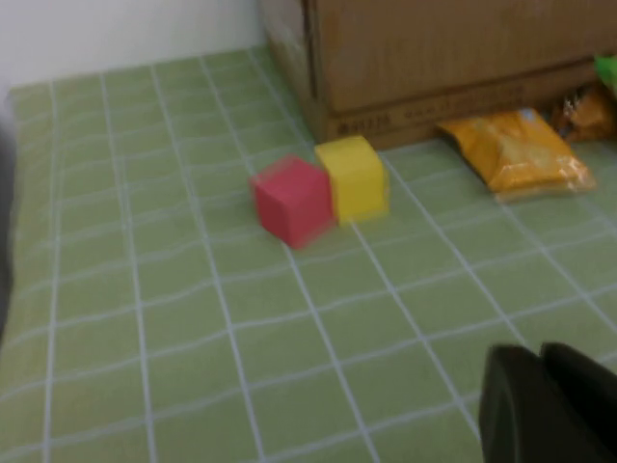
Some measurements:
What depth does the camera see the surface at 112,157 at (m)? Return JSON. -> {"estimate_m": 0.493}
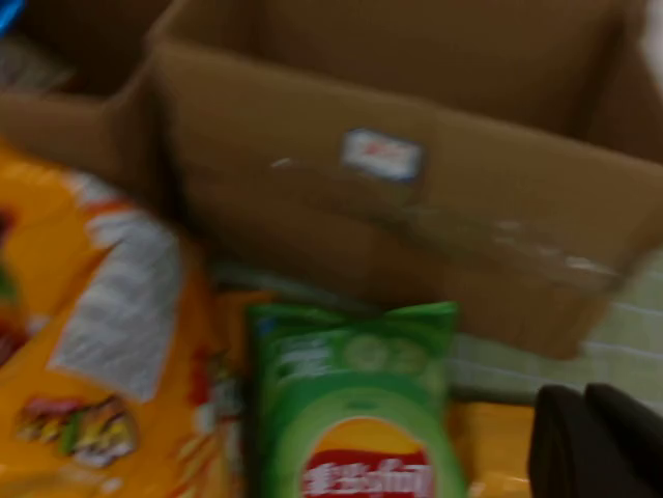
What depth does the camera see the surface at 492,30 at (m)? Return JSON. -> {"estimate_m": 0.471}
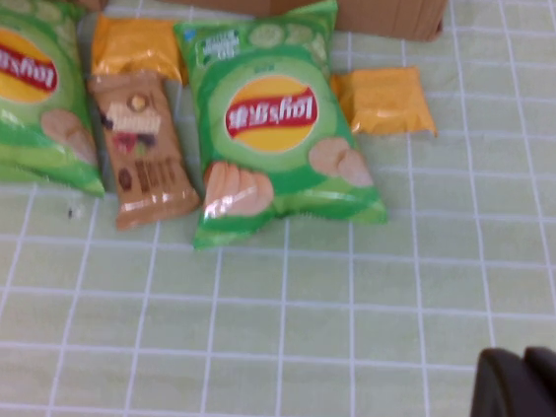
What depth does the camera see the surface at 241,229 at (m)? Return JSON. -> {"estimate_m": 0.419}
